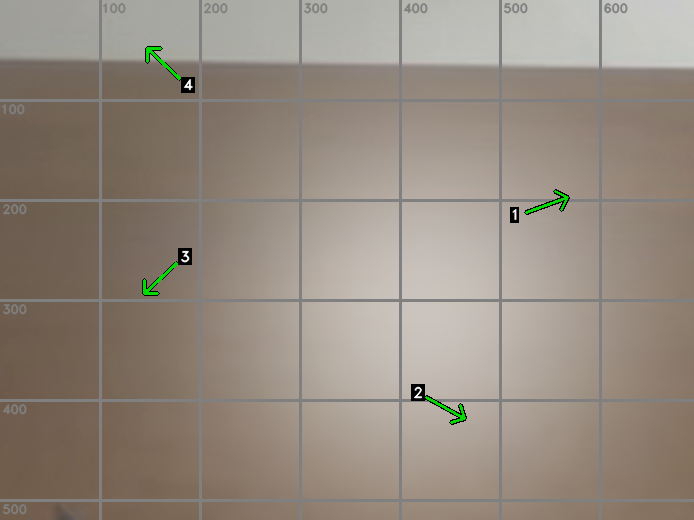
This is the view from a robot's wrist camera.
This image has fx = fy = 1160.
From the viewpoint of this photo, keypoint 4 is 73 centimetres away.
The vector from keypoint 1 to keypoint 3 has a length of 18 centimetres.
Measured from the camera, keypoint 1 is 51 centimetres away.
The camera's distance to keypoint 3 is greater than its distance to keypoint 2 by 11 centimetres.
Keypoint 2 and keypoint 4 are 41 centimetres apart.
